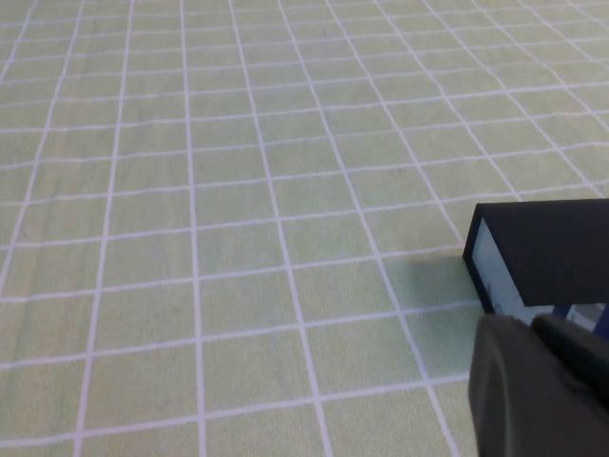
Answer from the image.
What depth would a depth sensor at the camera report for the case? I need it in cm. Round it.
25
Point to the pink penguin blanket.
no pink penguin blanket in view
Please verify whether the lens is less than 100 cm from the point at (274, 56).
yes
